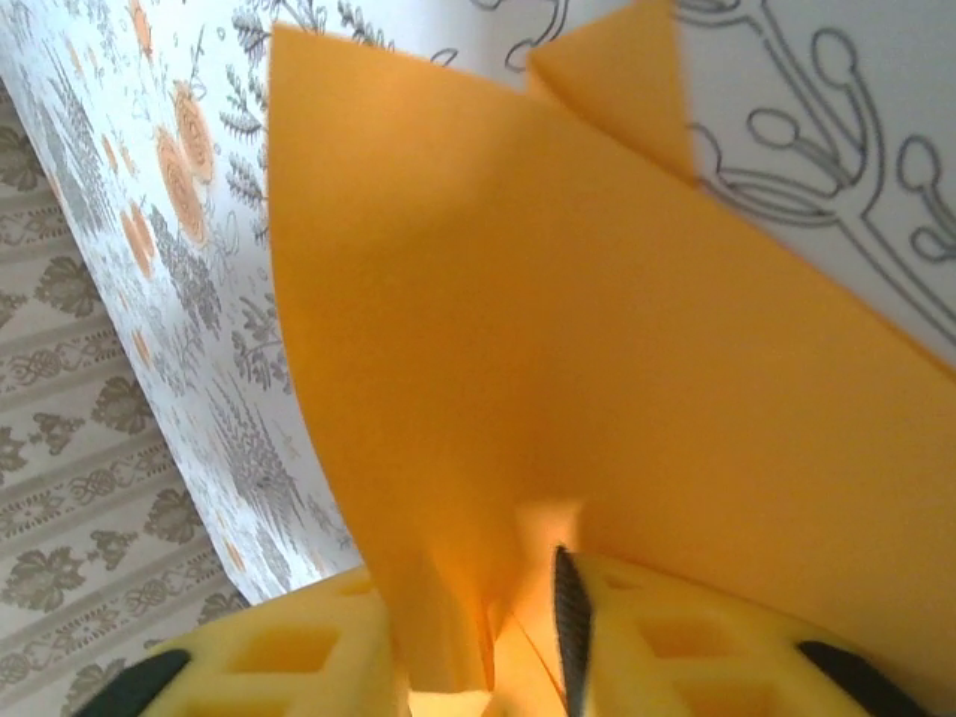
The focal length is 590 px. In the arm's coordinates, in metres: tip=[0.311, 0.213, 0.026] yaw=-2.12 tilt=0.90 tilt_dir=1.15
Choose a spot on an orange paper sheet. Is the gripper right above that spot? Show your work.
Orange paper sheet: pixel (532, 332)
Going straight down, the gripper lands at: (489, 580)
Gap right in the image ~ -0.003 m
Gap up in the image ~ 0.039 m
Image right, in the arm's axes = (cos(yaw), sin(yaw)) = (cos(-2.12), sin(-2.12)) = (-0.522, -0.853)
Image up, in the arm's axes = (-sin(yaw), cos(yaw)) = (0.853, -0.522)
Move = gap right * image right + gap up * image up = -0.003 * (-0.522, -0.853) + 0.039 * (0.853, -0.522) = (0.035, -0.018) m
Goal = tip + move = (0.311, 0.213) + (0.035, -0.018) = (0.346, 0.195) m
Distance to move = sqrt(0.035**2 + (-0.018)**2) = 0.039 m
Lined up (within 0.02 m)? 0.039 >= 0.02, so no
